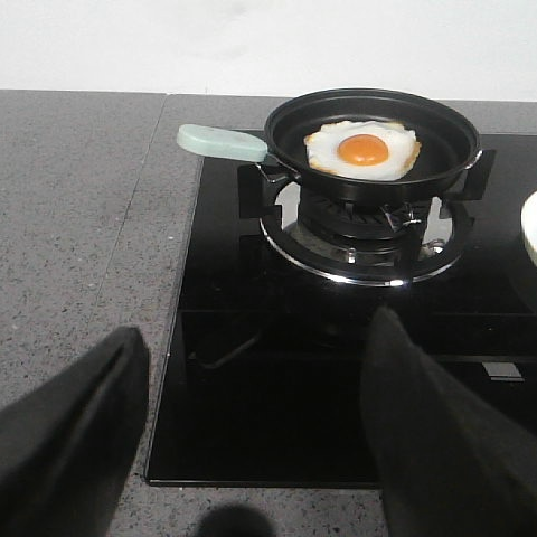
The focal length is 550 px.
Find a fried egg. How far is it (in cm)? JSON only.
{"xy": [355, 150], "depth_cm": 42.5}
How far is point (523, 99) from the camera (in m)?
0.71
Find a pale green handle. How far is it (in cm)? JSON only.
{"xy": [196, 139], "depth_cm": 35.6}
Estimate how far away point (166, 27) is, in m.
0.65
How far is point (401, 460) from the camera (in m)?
0.10
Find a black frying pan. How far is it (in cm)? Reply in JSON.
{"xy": [450, 151], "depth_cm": 43.8}
